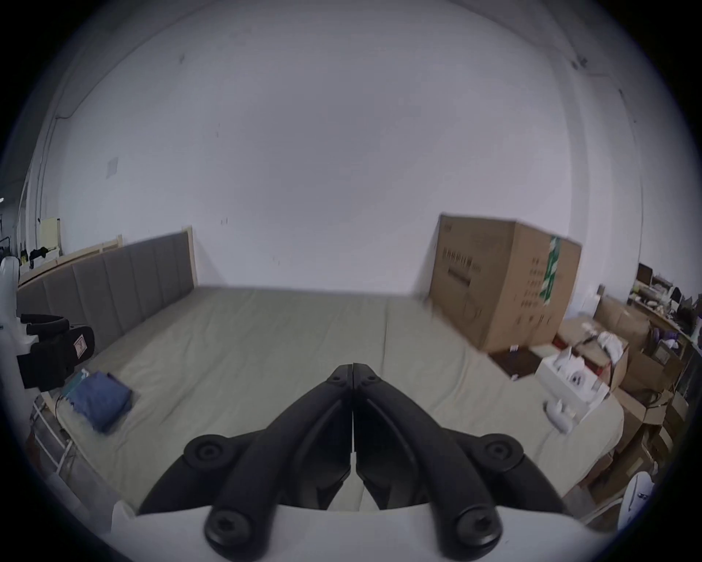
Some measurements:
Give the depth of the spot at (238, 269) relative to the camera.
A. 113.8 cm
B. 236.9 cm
A
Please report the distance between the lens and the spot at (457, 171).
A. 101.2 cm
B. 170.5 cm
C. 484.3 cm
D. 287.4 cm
A
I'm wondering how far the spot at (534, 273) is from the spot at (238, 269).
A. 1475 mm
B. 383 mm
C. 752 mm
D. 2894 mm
A
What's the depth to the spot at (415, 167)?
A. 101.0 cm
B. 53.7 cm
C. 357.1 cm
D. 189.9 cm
A
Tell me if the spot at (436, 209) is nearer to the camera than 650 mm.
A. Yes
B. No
B
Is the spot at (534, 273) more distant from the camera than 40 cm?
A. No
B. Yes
B
